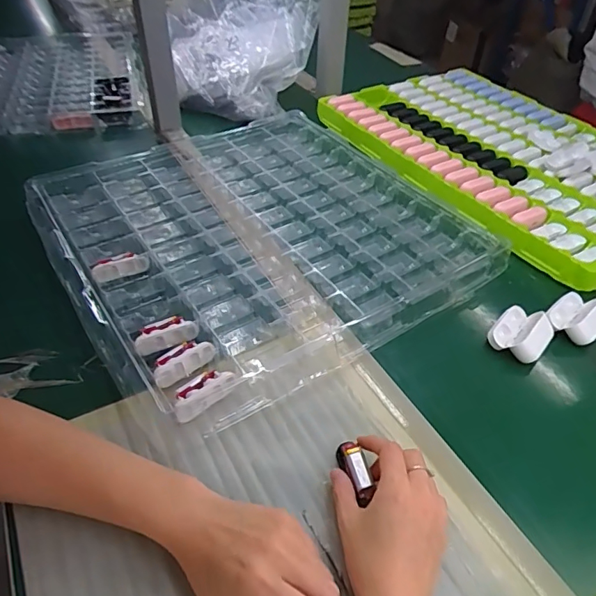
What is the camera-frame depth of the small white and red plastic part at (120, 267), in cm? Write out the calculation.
Opposite edges: (91, 275), (149, 259)
True size across the view ≈ 7.0 cm
Size in the image = √((149 − 91)² + (275 − 259)²) = 60 px
Focal length ≈ 480 px
Depth = focal length × true size / size in the image = 480 × 7.0 / 60 = 56.0 cm
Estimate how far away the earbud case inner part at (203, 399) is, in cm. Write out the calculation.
Opposite edges: (175, 415), (234, 373)
True size across the view ≈ 6.5 cm
Size in the image = √((234 − 175)² + (415 − 373)²) = 72 px
Depth = focal length × true size / size in the image = 480 × 6.5 / 72 = 43.3 cm
